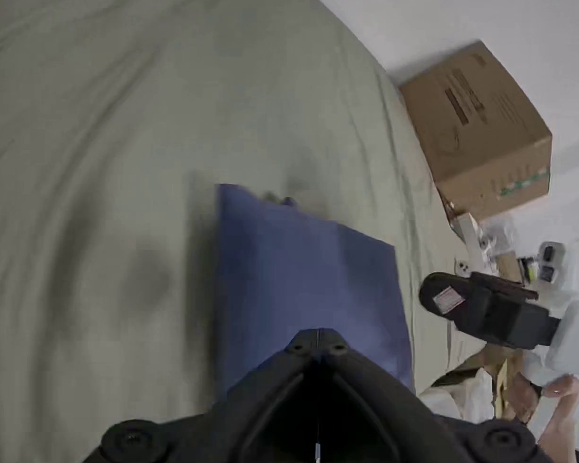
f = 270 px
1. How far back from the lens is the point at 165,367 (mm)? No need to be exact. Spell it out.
One hundred thirty-five millimetres
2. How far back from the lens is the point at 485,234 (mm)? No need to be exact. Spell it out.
One thousand seventy-four millimetres
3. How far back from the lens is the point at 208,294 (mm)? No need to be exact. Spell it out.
One hundred seventy-two millimetres
